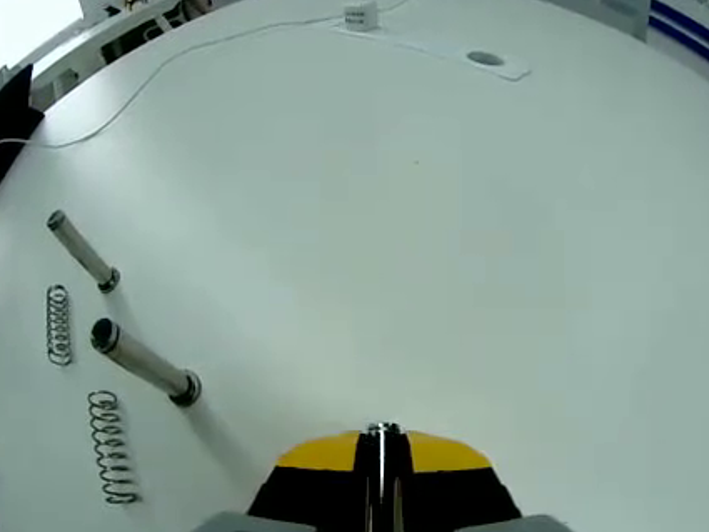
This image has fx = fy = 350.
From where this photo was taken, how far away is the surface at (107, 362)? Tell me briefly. 146 millimetres or so.
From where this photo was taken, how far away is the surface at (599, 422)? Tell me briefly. 111 millimetres or so.
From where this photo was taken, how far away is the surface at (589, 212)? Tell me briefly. 177 millimetres or so.
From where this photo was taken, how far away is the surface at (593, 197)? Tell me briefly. 184 millimetres or so.
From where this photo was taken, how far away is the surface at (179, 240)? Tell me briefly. 188 millimetres or so.
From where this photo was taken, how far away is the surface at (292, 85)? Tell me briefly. 288 millimetres or so.
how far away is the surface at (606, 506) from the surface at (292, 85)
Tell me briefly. Somewhere around 363 millimetres.
